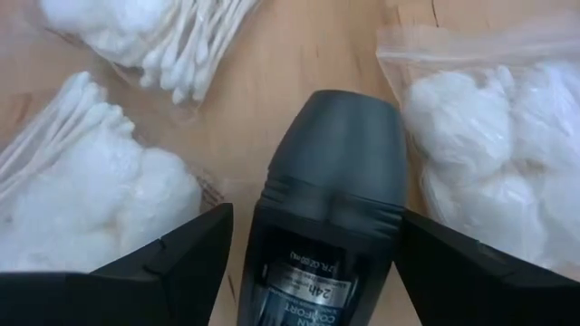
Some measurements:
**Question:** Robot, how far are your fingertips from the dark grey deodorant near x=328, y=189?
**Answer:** Roughly 1.1 inches.

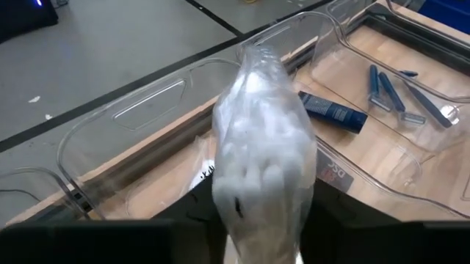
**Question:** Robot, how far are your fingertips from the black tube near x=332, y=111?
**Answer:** Roughly 9.9 inches.

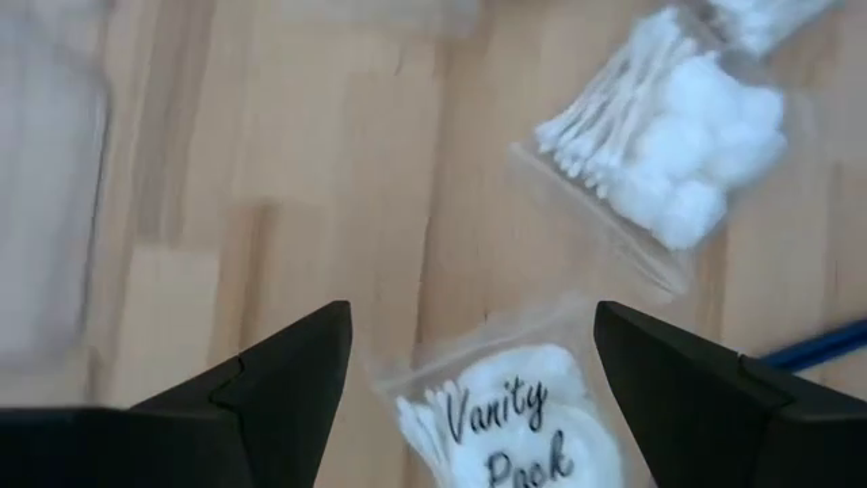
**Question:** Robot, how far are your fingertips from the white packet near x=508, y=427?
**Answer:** Roughly 3.0 inches.

